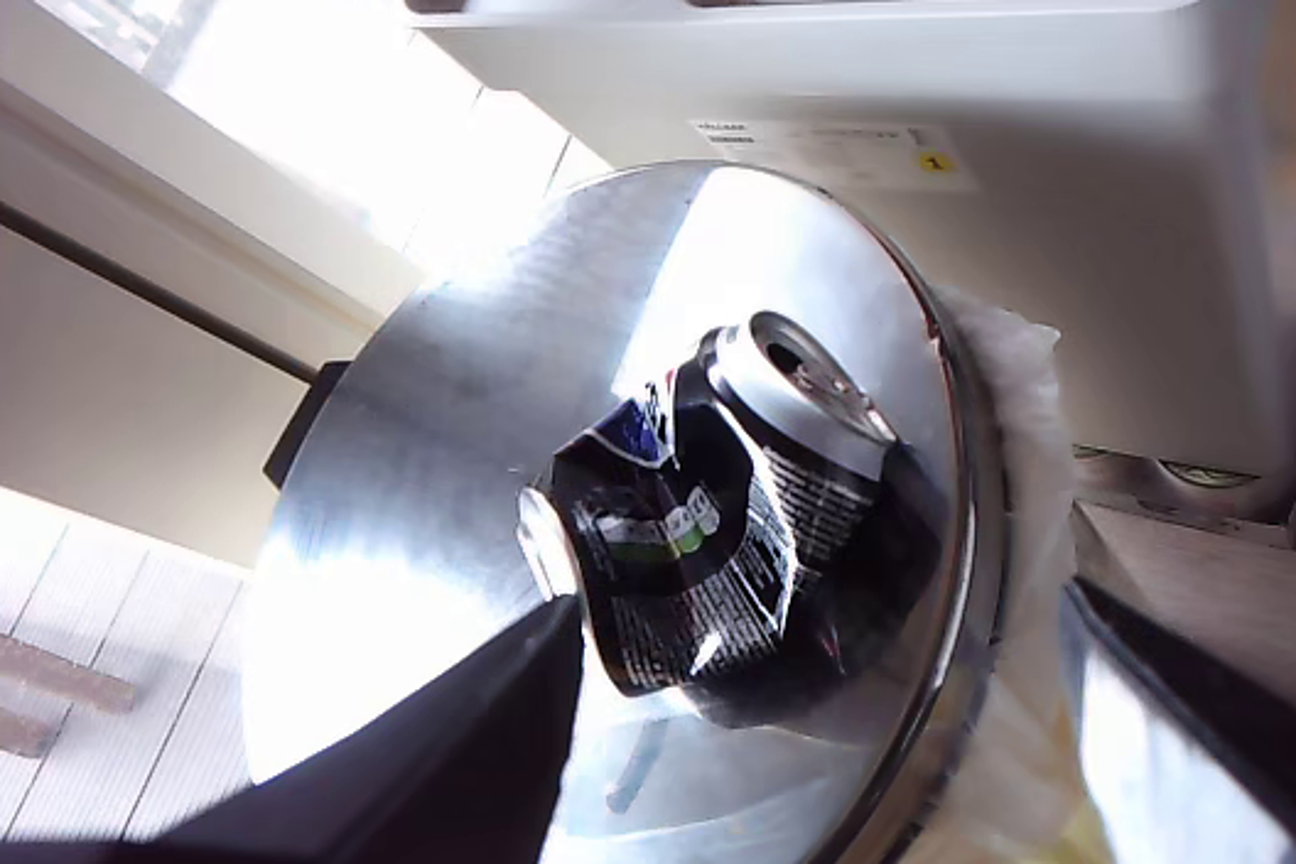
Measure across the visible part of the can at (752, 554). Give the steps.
Real size ≈ 10.3 cm
Edge pixels: (632, 401), (843, 670)
Size in pixels = √((843 - 632)² + (670 - 401)²) = 342 px
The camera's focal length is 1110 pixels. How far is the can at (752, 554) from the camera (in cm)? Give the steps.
Distance = focal length × real size / size in pixels = 1110 × 10.3 / 342 = 33.4 cm
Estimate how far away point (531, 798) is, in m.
0.111
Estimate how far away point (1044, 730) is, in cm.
32.5
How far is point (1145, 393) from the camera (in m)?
0.710
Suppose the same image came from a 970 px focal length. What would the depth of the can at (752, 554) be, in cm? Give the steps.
Distance = focal length × real size / size in pixels = 970 × 10.3 / 342 = 29.2 cm
